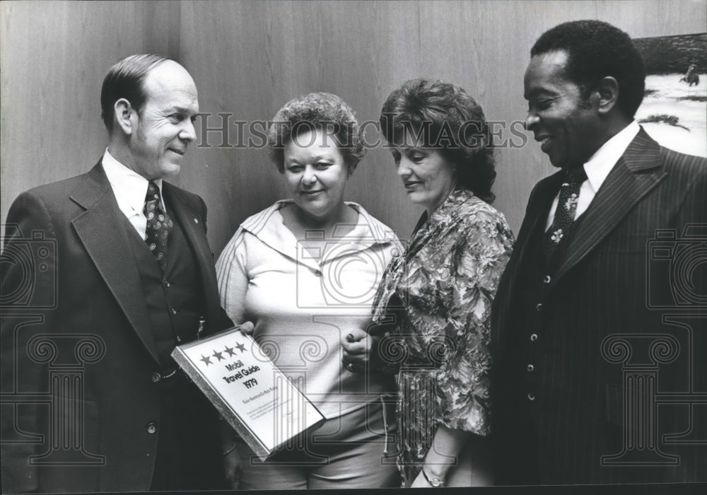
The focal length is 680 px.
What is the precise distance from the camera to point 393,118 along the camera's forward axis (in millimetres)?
2996

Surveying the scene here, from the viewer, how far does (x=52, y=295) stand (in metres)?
2.95

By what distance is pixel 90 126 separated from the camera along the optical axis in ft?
9.93

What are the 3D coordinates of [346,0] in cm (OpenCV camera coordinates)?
(-3, -113, 312)

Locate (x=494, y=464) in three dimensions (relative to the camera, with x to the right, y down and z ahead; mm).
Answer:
(609, 935, 2928)

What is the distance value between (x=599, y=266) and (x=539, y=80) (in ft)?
2.78

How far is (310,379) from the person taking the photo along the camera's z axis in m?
2.98

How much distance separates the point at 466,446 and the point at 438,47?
1761 mm

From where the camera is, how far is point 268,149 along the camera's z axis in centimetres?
302

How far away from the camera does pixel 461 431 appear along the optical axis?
2.79 metres

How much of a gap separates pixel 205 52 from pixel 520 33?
4.68 feet

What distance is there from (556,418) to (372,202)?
121cm

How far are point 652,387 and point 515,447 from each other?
0.69 m

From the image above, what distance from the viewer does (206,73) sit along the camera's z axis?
3.04 meters

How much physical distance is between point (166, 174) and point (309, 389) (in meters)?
1.14

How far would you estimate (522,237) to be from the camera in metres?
2.92

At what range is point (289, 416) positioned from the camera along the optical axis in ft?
9.66

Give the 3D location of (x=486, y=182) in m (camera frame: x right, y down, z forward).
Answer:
(0.58, -0.28, 2.97)
